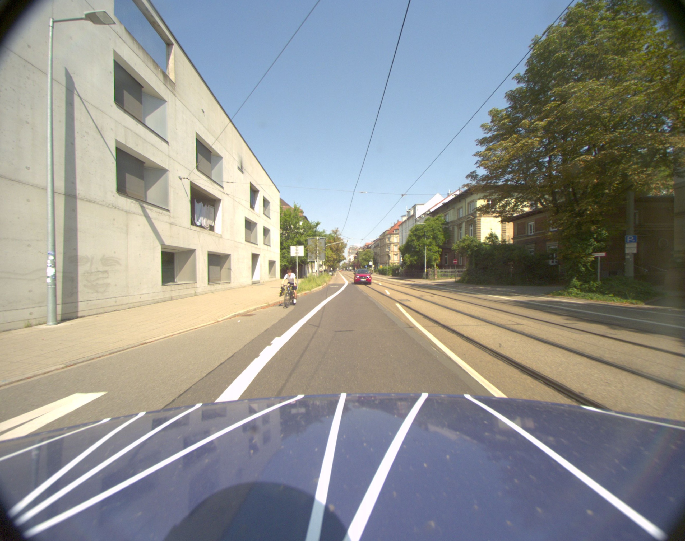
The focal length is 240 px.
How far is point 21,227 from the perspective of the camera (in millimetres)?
6247

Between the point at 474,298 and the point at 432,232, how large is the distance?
87.3ft

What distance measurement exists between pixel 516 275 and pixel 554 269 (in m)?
2.78

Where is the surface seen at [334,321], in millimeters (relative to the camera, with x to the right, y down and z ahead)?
(-310, 1590, 7924)

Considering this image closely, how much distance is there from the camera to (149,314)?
9047 mm

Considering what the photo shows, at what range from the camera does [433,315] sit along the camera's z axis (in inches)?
319

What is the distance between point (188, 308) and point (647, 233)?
3397 cm

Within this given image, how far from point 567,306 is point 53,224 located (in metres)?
18.5

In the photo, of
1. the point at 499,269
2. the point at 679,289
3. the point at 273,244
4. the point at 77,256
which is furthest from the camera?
the point at 273,244

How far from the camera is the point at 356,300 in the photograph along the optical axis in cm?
1212

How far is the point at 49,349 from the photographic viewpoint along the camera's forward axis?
532 centimetres

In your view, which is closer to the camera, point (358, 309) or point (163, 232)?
point (358, 309)

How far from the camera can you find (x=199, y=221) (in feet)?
49.2

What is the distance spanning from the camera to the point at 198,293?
14.1 metres

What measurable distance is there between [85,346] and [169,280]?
7.70 metres

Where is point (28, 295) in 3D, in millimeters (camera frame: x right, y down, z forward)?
(-8386, 588, 6397)

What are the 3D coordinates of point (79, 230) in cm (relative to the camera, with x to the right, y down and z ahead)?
(-841, -136, 767)

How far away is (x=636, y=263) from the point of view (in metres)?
20.7

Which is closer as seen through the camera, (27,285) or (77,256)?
(27,285)

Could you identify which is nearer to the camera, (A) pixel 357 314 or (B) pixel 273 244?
(A) pixel 357 314

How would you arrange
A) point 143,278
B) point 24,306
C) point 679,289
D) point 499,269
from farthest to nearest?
1. point 499,269
2. point 679,289
3. point 143,278
4. point 24,306

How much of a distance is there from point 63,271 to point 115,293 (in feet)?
6.02

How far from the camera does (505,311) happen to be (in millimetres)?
8866
